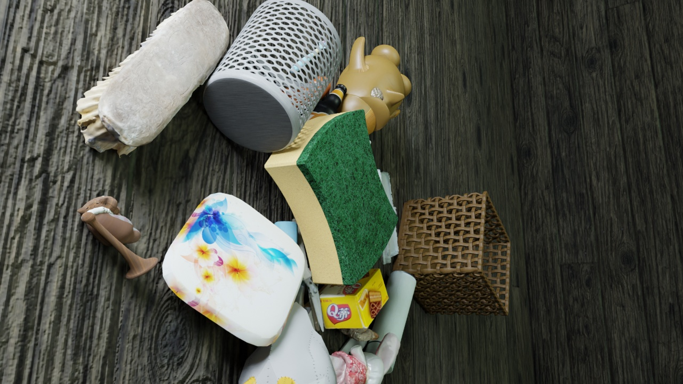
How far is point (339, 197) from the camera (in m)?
0.767
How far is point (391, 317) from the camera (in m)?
1.034
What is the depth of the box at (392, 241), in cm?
111.4
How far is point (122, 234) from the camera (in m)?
0.518
